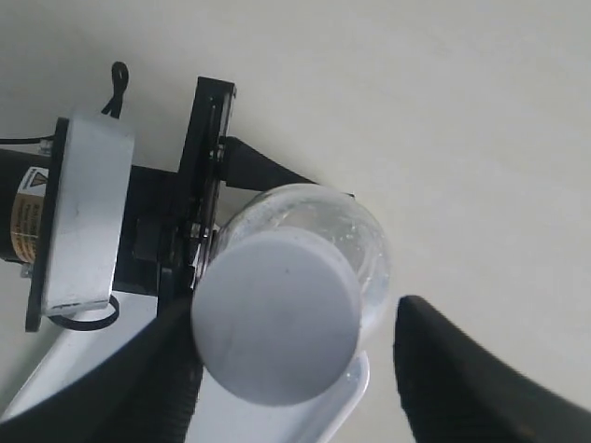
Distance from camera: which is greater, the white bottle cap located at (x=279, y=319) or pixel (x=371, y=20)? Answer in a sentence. The more distant is pixel (x=371, y=20).
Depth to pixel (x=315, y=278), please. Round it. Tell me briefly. 10 centimetres.
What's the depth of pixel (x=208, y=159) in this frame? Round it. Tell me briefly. 24 centimetres from the camera.
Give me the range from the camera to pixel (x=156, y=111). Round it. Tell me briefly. Maybe 36 centimetres.
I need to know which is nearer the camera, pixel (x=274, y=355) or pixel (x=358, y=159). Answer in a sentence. It's pixel (x=274, y=355).
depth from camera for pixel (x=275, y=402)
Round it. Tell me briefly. Close to 10 centimetres.
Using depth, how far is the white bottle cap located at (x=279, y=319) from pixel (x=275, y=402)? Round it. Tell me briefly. Roughly 2 centimetres.
